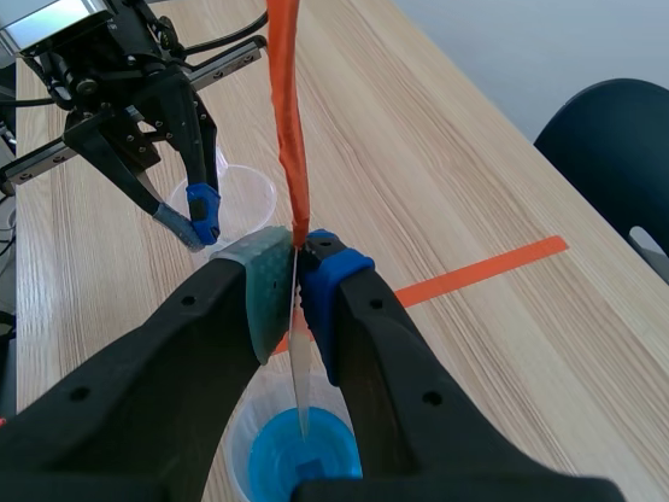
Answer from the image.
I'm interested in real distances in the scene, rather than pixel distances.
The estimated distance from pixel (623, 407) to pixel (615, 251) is 0.168 m.
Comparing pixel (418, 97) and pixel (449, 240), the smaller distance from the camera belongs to pixel (449, 240).
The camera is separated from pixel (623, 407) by 0.392 m.
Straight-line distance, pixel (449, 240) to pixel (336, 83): 0.298 m.
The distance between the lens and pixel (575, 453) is 0.372 m.
